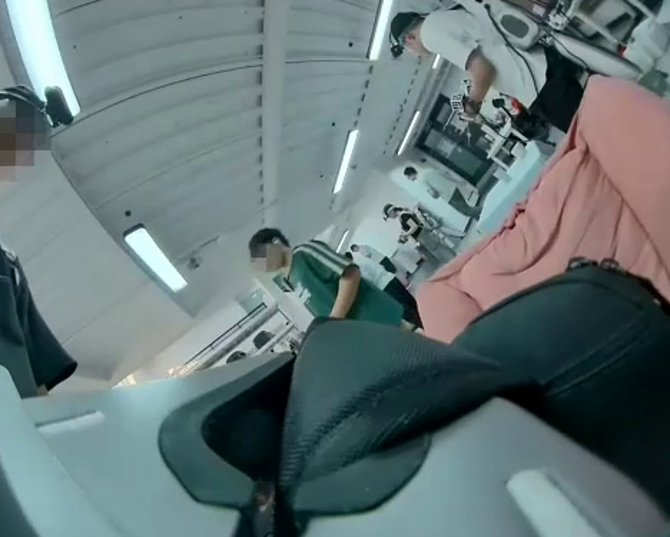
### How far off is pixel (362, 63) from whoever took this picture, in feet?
7.7 ft.

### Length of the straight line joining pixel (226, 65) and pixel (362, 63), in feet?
7.0 ft.

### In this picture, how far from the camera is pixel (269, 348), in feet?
10.4 ft.

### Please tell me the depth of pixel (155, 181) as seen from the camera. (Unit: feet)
4.8 ft.

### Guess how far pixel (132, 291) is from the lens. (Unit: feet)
6.6 ft.

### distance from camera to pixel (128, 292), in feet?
6.5 ft.

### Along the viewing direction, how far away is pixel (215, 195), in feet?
7.2 ft.

